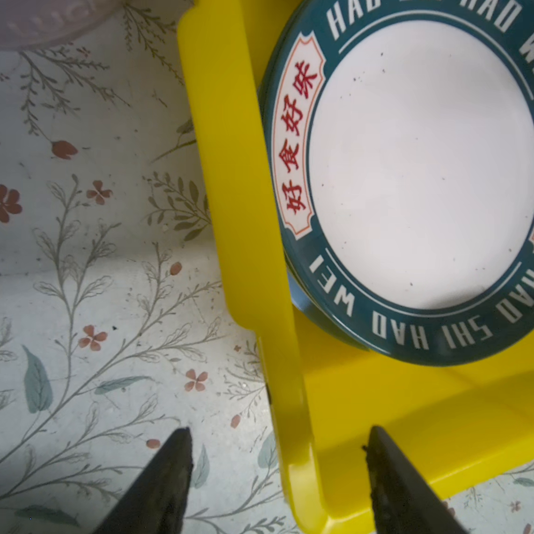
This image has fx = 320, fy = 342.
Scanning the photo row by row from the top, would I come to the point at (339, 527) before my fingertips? No.
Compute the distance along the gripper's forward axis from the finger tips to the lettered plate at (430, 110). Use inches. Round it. ~5in.
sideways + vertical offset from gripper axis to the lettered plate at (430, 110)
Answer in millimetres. Right: 89mm, up: 81mm.
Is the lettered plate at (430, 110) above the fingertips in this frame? Yes.
